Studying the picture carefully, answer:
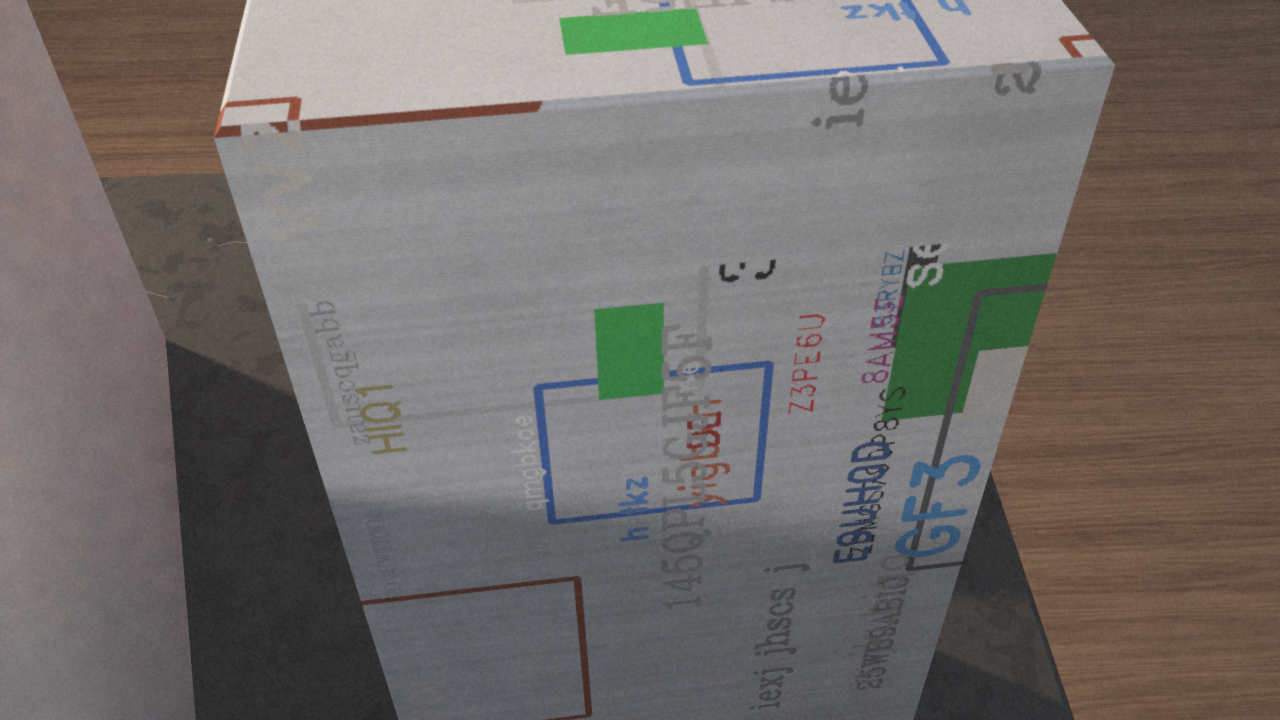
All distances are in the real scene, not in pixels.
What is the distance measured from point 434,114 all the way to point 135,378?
0.629 feet

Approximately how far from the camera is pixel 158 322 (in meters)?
0.332

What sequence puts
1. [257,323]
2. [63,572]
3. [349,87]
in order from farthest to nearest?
[257,323]
[63,572]
[349,87]

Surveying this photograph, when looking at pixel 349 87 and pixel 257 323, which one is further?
pixel 257 323

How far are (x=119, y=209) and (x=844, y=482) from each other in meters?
0.303

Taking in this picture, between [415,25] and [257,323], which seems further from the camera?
[257,323]

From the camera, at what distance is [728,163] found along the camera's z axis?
127mm

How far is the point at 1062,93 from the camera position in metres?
0.126

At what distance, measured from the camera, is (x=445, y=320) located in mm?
137

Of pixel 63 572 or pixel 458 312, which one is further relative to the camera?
pixel 63 572

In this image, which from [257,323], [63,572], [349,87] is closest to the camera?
[349,87]

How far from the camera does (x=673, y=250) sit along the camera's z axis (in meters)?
0.135

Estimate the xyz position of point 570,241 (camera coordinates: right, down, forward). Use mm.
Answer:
(-8, -14, 132)

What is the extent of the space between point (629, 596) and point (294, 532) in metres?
0.134

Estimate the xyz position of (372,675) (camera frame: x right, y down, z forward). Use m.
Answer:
(-0.060, 0.071, 0.257)

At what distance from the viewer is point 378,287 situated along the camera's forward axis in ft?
0.435

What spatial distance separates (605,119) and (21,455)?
0.114 m

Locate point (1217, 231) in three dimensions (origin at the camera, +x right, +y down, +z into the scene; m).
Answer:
(0.792, -0.176, 1.579)

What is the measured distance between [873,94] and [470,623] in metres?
0.105

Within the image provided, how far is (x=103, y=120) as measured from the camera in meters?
1.813

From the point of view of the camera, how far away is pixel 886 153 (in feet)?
0.423

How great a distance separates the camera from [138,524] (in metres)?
0.243

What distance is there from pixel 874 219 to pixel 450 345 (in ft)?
0.174
